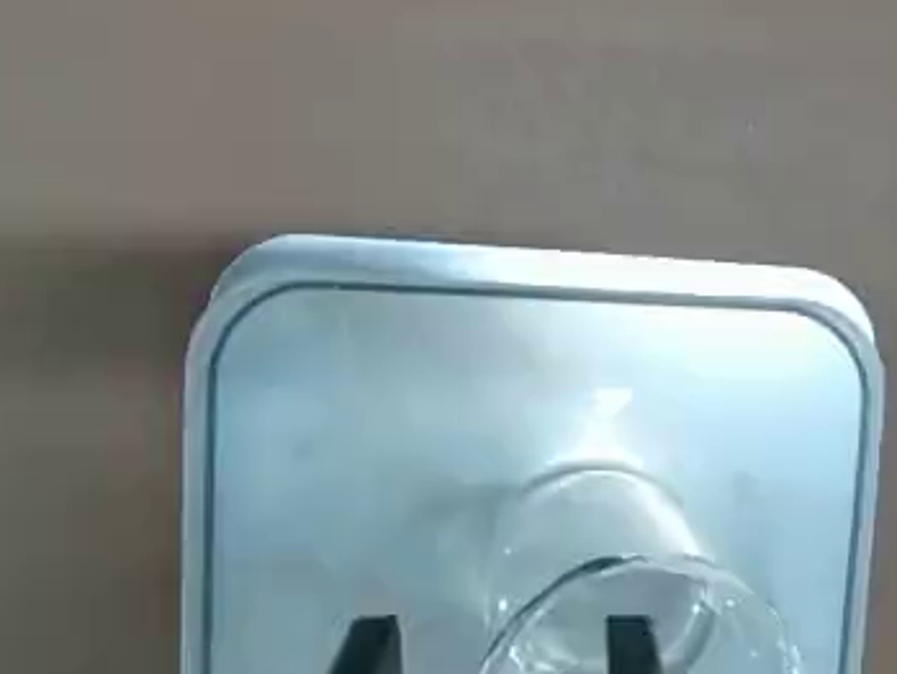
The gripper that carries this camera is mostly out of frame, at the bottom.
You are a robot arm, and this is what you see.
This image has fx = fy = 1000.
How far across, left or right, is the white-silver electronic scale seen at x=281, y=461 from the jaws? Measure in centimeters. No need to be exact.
Left by 5 cm.
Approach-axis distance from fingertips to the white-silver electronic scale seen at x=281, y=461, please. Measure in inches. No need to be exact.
2 in.
